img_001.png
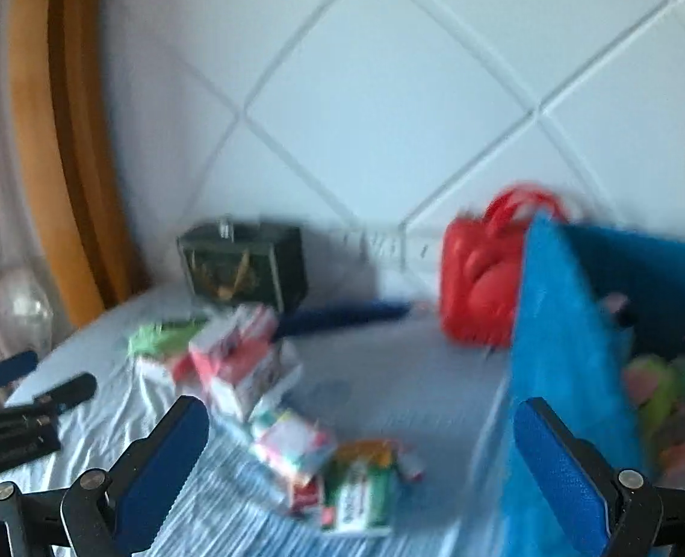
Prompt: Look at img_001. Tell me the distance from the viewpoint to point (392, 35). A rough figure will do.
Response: about 45 cm

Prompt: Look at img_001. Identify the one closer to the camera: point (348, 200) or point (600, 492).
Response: point (600, 492)

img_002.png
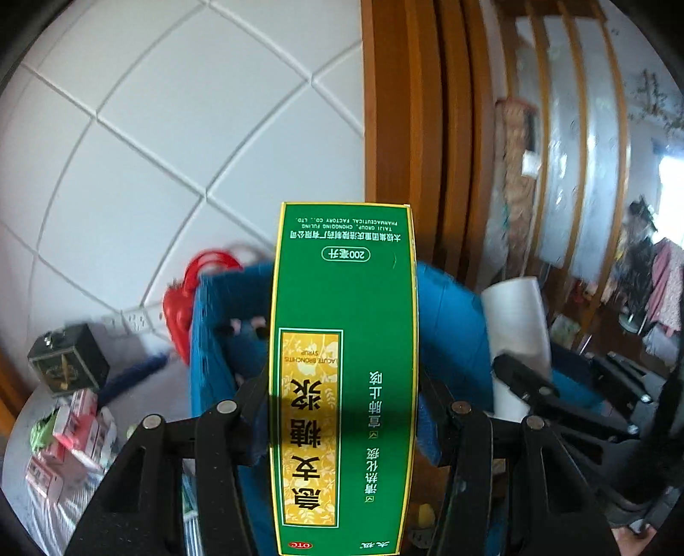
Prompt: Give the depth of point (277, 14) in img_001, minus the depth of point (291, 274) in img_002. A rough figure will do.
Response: 32 cm

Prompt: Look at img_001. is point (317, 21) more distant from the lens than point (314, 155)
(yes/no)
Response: no

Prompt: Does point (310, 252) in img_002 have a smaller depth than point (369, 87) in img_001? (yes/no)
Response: yes

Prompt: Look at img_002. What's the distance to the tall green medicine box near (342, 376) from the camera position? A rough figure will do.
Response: about 9 cm

